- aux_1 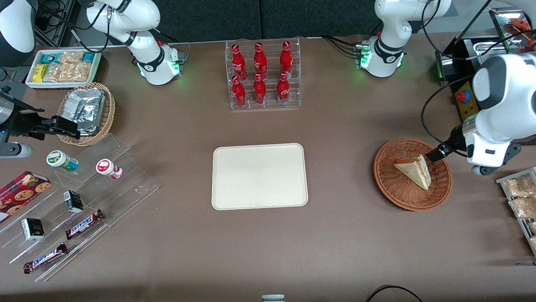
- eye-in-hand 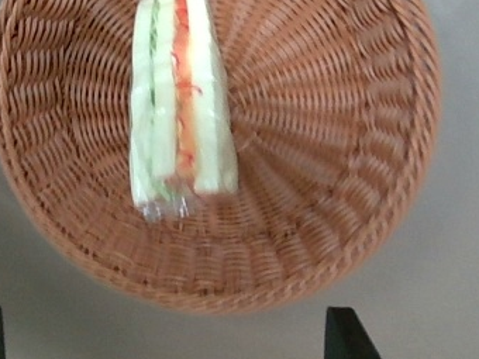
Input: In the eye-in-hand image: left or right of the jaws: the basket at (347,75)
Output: Right
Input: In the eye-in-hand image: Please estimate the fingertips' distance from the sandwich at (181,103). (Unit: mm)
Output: Approximately 169 mm
